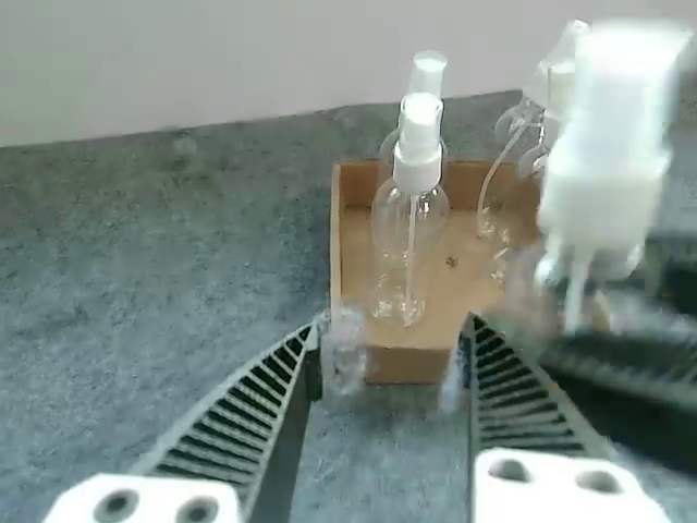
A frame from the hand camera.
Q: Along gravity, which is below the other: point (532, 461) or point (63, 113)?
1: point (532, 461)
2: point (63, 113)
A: 2
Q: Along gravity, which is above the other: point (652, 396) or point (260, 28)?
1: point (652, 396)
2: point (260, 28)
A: 1
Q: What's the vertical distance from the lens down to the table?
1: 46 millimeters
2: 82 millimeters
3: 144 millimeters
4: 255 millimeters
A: 4
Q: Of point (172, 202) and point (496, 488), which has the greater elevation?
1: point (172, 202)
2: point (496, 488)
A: 2
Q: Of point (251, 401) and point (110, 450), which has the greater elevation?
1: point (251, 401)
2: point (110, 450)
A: 1
